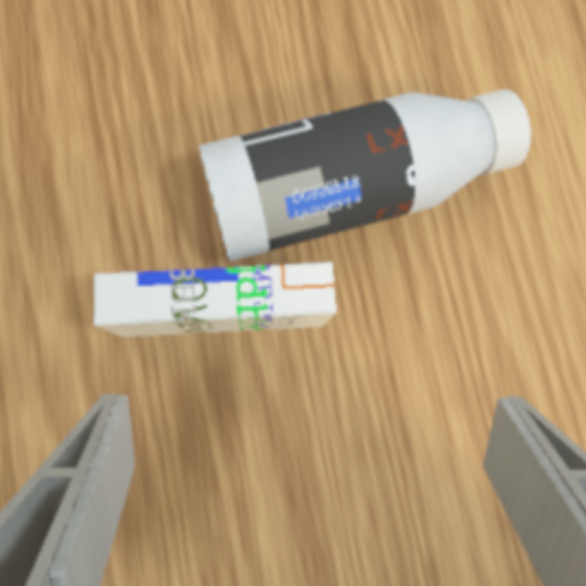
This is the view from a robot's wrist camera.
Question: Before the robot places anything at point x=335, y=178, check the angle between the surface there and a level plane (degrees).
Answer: about 23°

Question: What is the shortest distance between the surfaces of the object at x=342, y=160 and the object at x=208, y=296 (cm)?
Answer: about 0.7 cm

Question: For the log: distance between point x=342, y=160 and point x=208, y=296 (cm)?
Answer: about 6.5 cm

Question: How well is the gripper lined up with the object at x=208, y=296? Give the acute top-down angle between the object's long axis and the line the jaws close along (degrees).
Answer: about 3°

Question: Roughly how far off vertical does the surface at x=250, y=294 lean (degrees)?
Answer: about 90°

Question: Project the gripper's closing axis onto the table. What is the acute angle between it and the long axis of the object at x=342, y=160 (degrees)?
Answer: about 16°

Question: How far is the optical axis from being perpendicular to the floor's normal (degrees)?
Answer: about 80°

